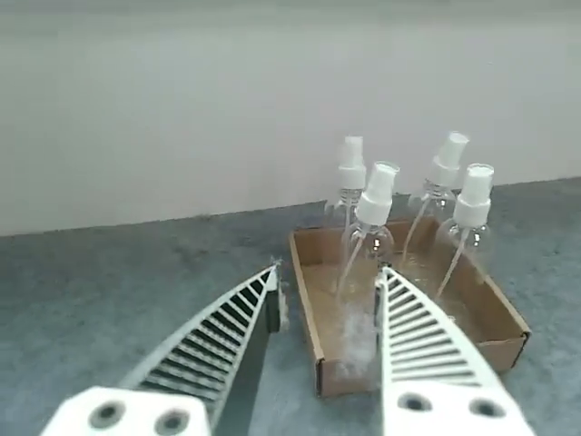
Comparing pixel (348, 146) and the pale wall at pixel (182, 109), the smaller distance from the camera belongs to pixel (348, 146).
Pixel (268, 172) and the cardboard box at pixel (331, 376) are 0.266m apart.
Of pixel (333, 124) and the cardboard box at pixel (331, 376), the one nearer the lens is the cardboard box at pixel (331, 376).
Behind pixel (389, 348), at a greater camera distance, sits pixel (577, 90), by 0.394m.
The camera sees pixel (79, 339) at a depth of 0.336m.
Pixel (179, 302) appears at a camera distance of 0.366m.
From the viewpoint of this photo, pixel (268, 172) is 0.485m away.
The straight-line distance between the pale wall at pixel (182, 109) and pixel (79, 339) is 0.238m.
